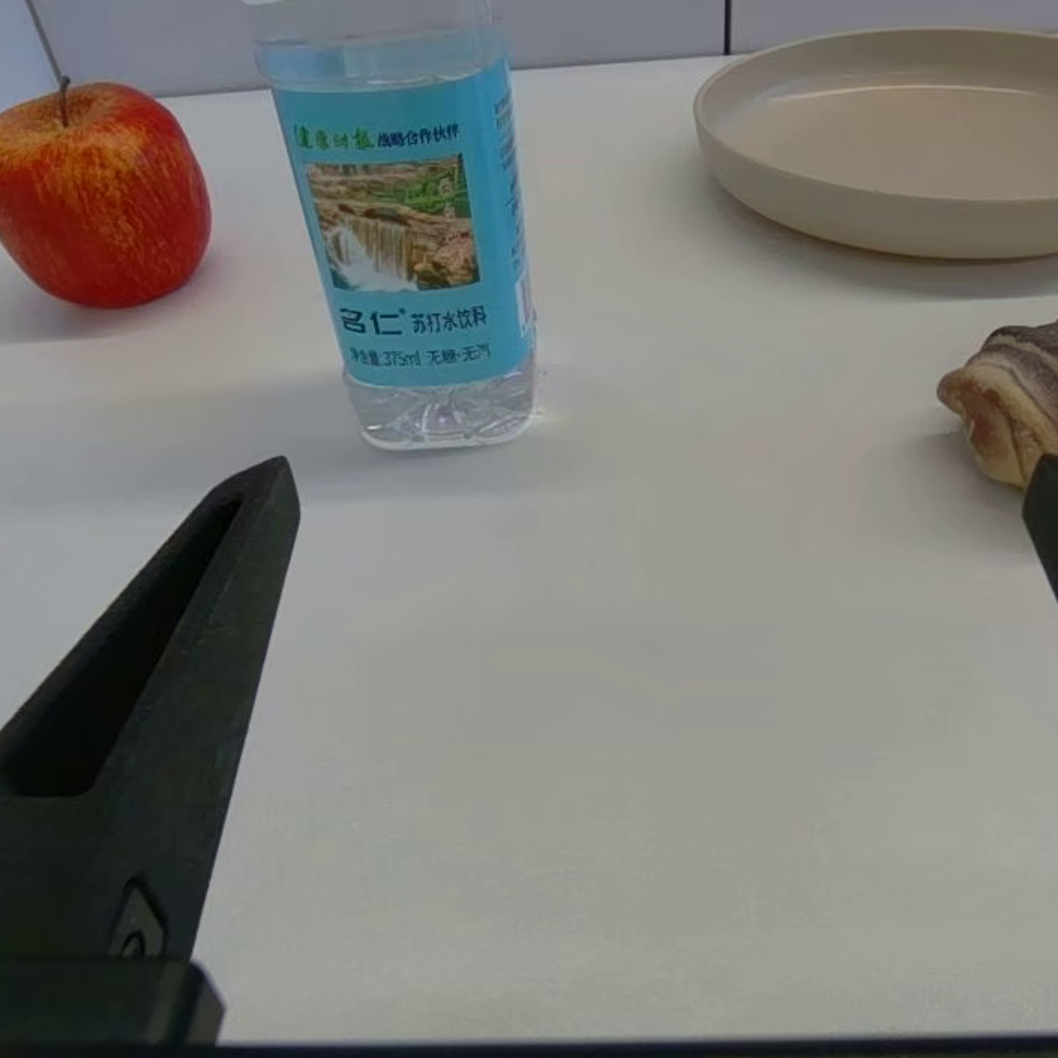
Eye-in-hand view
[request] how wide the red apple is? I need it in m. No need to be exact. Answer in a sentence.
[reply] Measured across, the red apple comes to 0.08 m.
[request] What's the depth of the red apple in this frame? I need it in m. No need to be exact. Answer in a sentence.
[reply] From where the picture was taken, the red apple is about 0.34 m away.
